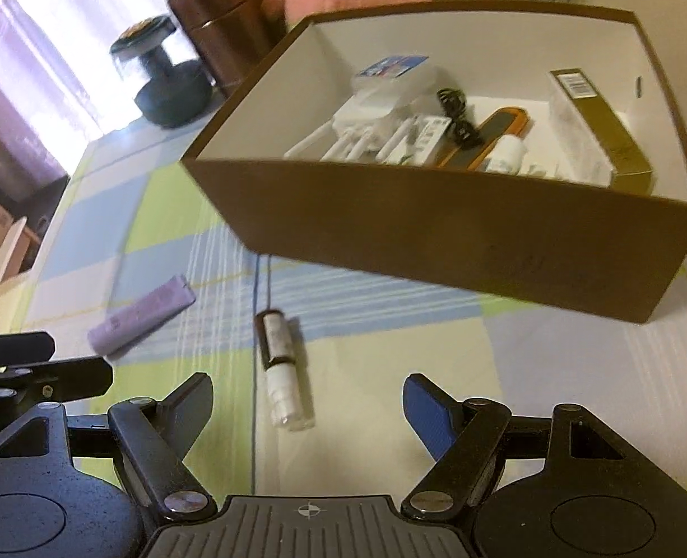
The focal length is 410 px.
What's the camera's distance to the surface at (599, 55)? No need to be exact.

around 299 millimetres

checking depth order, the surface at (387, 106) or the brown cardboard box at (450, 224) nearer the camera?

the brown cardboard box at (450, 224)

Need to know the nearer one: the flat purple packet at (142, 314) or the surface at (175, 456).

the surface at (175, 456)

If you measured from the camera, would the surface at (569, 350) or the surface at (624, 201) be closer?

the surface at (624, 201)

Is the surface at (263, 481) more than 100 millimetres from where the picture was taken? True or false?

true

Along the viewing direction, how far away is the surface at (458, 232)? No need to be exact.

around 239 millimetres

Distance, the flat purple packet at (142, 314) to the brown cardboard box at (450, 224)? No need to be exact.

around 278 millimetres

